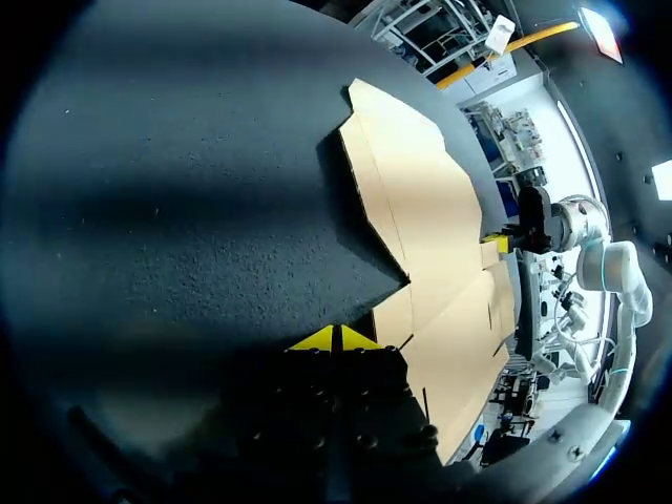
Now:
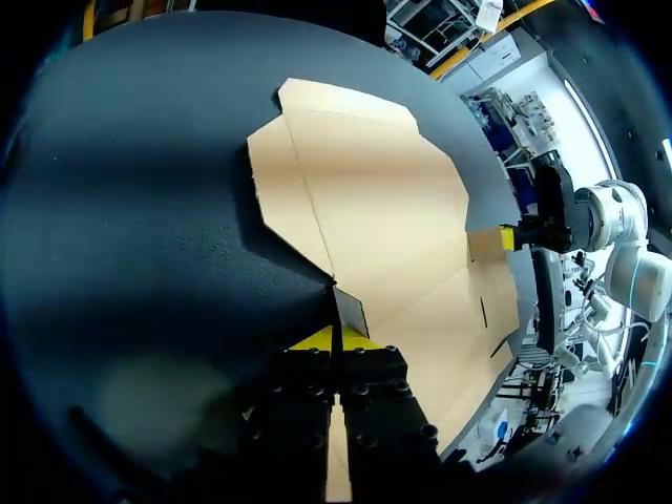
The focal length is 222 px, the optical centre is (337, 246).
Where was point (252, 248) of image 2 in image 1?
[346, 245]
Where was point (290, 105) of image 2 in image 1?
[359, 105]
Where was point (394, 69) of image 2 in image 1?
[420, 84]
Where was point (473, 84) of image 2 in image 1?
[465, 96]
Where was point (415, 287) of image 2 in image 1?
[453, 288]
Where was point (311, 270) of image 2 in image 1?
[391, 269]
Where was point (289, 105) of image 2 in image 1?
[358, 105]
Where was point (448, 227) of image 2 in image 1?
[469, 237]
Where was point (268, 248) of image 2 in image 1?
[359, 246]
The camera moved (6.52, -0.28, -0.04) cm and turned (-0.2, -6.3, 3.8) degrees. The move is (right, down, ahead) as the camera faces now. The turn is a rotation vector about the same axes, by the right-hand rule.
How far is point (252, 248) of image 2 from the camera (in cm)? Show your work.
Same point in image 1: (346, 245)
Lens distortion: small
Without the rotation = (346, 245) rotated by (0.2, 6.3, -3.8) degrees = (371, 243)
Disparity in x = 371 − 252 = 119 px
Pixels from centre = 371 − 337 = 34 px
Depth = (focal length × move right − pixels from centre × move ahead) ÷ disparity = (222 × 6.52 − 34 × (-0.04)) ÷ 119 = (1447.44 − (-1.36)) ÷ 119 = 1448.8 ÷ 119 = 12.2 cm
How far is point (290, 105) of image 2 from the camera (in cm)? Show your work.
Same point in image 1: (359, 105)
Lens distortion: too large to triangulate
Depth by eye ≈ 15.3 cm
